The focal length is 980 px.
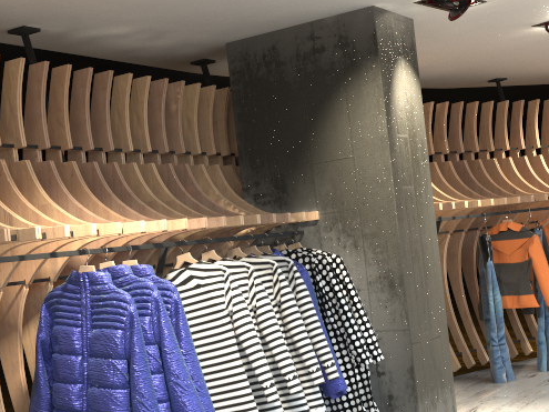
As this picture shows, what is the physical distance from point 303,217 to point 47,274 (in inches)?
70.5

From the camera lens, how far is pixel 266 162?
262 inches

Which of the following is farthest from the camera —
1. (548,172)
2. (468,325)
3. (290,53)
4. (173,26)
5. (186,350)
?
(548,172)

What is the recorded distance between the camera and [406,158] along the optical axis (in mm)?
6406

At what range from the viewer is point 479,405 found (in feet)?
24.2

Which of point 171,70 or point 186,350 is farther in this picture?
point 171,70

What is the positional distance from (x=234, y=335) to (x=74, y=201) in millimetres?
1141

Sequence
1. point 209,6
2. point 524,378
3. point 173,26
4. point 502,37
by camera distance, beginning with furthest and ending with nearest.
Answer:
point 524,378 → point 502,37 → point 173,26 → point 209,6

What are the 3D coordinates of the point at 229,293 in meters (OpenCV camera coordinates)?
(-0.24, 0.46, 5.16)

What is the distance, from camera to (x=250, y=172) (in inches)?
265

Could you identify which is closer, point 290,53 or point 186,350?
point 186,350

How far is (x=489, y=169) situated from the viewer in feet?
31.6

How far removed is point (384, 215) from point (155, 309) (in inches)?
82.5

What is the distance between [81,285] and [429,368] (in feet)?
8.75

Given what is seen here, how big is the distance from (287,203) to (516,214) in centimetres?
355

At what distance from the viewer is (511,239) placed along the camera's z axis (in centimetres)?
867

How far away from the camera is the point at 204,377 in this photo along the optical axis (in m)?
5.24

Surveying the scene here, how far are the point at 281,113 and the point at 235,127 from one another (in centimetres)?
37

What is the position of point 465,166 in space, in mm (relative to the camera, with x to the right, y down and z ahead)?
(1782, -369, 9332)

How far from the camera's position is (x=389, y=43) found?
638cm

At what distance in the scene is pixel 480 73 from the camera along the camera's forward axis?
956 cm

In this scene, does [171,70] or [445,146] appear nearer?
[171,70]

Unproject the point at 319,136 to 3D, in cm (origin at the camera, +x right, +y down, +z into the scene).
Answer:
(29, -45, 644)
